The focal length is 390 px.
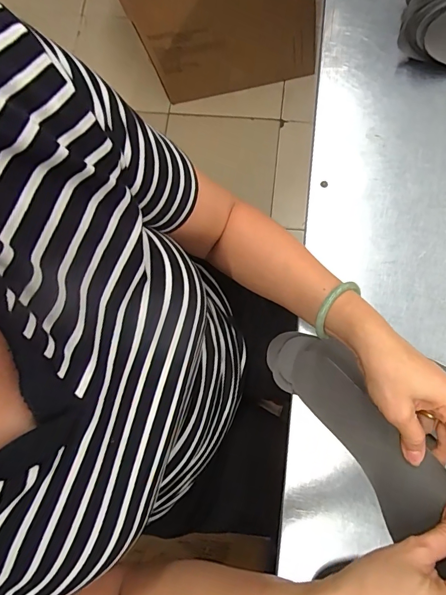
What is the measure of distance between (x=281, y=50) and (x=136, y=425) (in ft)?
4.200

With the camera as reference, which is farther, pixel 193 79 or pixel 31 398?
pixel 193 79

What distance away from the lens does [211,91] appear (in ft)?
4.408

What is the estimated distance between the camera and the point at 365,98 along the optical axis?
1.590 feet

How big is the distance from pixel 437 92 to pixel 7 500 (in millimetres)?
595

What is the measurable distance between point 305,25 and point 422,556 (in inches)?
51.22

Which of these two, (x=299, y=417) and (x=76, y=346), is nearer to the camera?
(x=76, y=346)

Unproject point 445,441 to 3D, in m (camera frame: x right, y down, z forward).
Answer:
(0.192, 0.121, 0.300)

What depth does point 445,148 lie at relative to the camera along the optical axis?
44.7 centimetres

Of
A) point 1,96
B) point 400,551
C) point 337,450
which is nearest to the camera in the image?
point 1,96

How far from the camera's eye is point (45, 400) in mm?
233

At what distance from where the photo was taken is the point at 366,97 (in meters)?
0.485

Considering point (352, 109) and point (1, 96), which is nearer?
point (1, 96)

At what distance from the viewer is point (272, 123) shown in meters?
1.345

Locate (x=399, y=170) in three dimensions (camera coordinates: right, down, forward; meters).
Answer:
(0.232, -0.165, 0.461)

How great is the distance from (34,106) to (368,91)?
0.434 m

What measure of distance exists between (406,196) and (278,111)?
3.380 ft

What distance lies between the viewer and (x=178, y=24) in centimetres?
113.3

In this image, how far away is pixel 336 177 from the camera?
474 mm

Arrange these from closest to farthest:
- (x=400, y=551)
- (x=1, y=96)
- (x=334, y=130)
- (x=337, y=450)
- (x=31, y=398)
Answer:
1. (x=1, y=96)
2. (x=31, y=398)
3. (x=400, y=551)
4. (x=334, y=130)
5. (x=337, y=450)

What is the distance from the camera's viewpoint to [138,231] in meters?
0.272

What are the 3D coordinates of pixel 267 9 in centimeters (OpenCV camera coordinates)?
(14.0, -80.1, 105.2)

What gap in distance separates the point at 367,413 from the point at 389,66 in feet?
1.483
